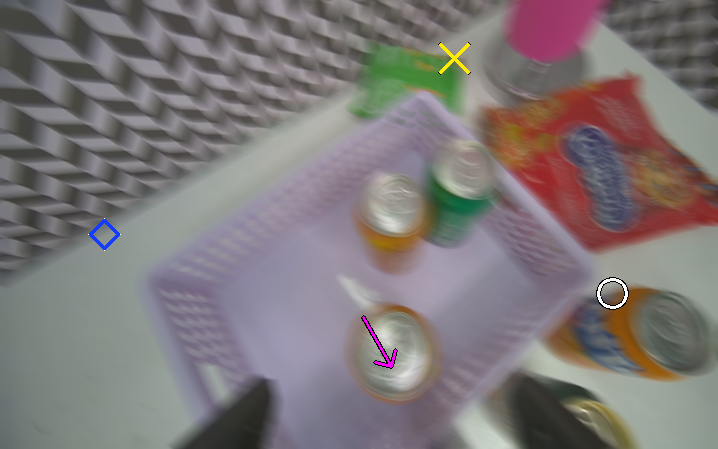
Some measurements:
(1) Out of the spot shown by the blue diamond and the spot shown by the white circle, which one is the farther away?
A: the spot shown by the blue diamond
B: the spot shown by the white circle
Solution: A
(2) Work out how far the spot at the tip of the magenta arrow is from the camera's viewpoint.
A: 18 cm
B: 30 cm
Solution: A
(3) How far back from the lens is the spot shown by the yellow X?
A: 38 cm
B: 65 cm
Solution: A
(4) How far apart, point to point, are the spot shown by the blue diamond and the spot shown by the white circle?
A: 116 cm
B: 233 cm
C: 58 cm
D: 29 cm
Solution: C
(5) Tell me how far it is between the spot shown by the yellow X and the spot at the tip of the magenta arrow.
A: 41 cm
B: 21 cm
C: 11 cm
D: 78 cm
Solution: A
